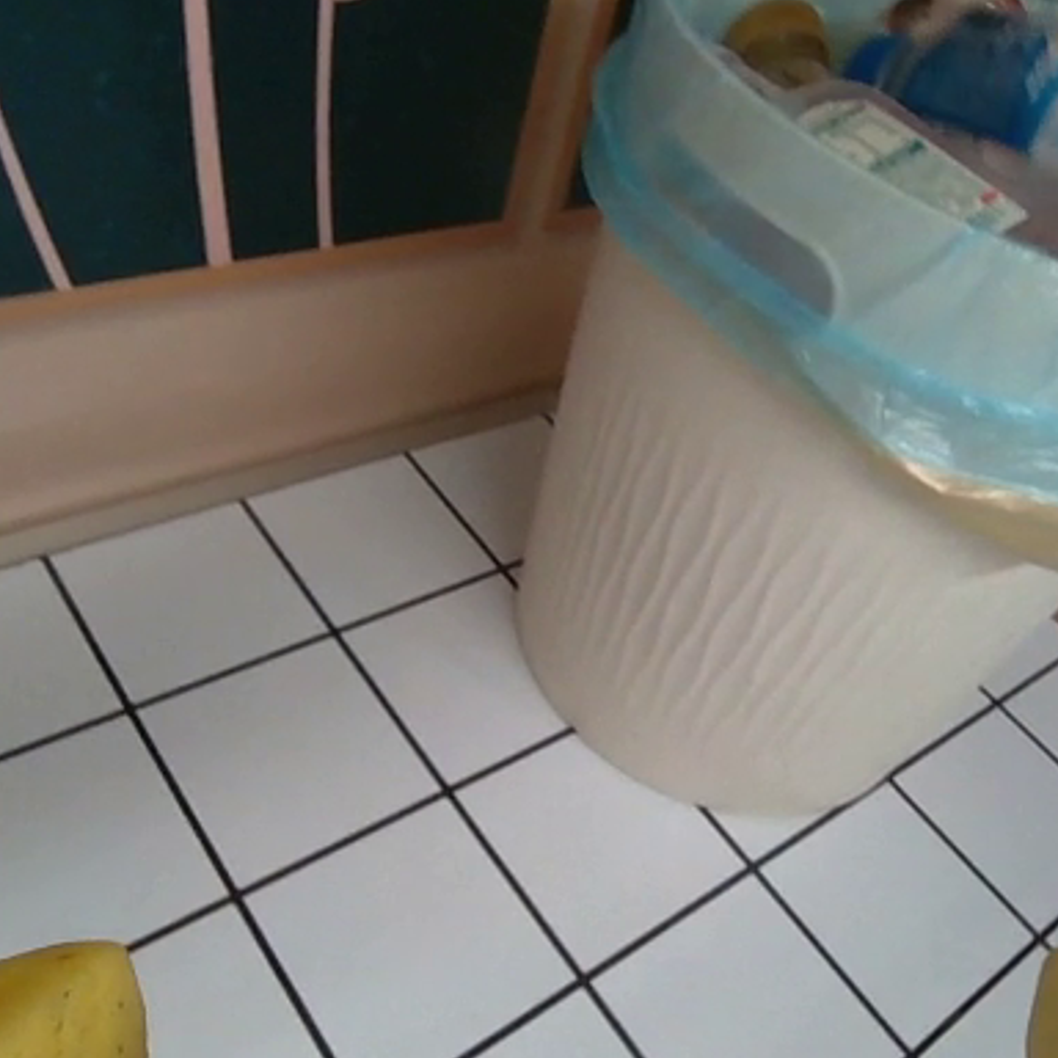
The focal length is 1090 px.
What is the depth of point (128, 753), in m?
0.46
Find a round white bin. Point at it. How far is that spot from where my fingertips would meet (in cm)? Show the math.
Where the fingertips would meet: at (587, 998), depth ≈ 9.4 cm
Round white bin: at (756, 621), depth ≈ 40.2 cm
Ahead = object depth − fingertip depth = 40.2 − 9.4 = 30.8 cm
Right of the fingertips ≈ 6.7 cm
Down from the fingertips ≈ -2.7 cm
Total distance = √(ahead² + right² + down²) = √(30.8² + 6.7² + (-2.7)²) = 31.6 cm
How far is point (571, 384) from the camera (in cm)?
44.3
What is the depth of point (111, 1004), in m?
0.09
